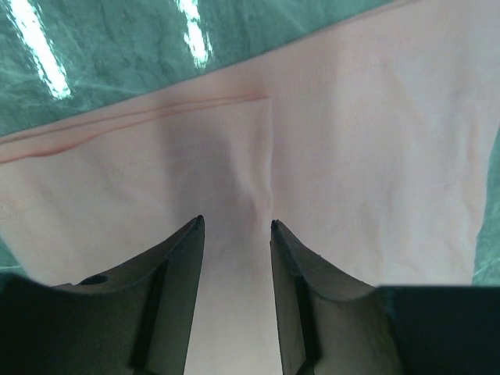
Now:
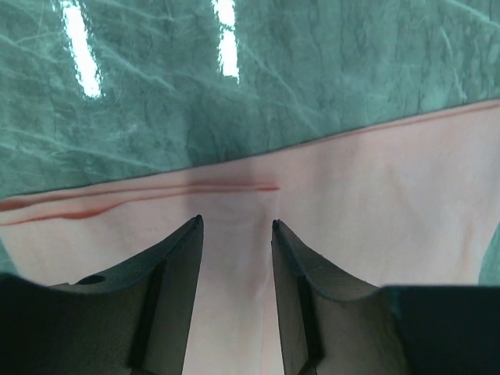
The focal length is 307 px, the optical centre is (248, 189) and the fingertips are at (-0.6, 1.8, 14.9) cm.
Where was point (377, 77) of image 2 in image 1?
out of view
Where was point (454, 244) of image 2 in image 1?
[459, 146]
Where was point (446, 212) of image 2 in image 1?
[448, 108]
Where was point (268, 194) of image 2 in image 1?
[257, 107]
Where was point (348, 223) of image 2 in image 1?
[347, 133]
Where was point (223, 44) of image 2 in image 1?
out of view
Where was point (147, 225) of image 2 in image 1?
[130, 159]
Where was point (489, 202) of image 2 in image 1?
[491, 92]
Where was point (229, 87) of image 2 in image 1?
out of view
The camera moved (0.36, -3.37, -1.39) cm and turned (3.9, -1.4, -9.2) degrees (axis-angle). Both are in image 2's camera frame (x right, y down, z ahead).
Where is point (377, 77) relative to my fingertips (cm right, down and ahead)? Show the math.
Same point in image 1: out of view, so can't triangulate
Depth ≈ 16.5 cm
Right of the camera = (x - centre x) * depth / focal length = (377 - 248) * 16.5 / 307 = 6.9 cm
Down from the camera = (y - centre y) * depth / focal length = (77 - 189) * 16.5 / 307 = -6.0 cm
Offset = (right, down, depth) - fingertips = (6.9, -6.0, 16.5) - (-0.6, 1.8, 14.9) = (7.5, -7.8, 1.6) cm
Between the fingers? no
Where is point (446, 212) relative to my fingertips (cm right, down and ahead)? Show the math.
Same point in image 1: (448, 108)
Lens distortion: small
With the camera's turn undone = (448, 108) rotated by (-3.9, 1.4, 9.2) degrees = (465, 162)
Parallax in y = 162 - 212 = -50 px
Pixels from centre = 162 - 189 = -27 px
Depth = (focal length * move down - pixels from centre * move ahead) / parallax = (307 * (-3.37) - (-27) * (-1.39)) / (-50) = (-1034.59 - 37.53) / (-50) = -1072.12 / (-50) = 21.4 cm
Right of the camera ≈ 14.0 cm
Down from the camera ≈ 1.6 cm
Offset = (right, down, depth) - fingertips = (14.0, 1.6, 21.4) - (-0.6, 1.8, 14.9) = (14.6, -0.2, 6.5) cm
Between the fingers? no
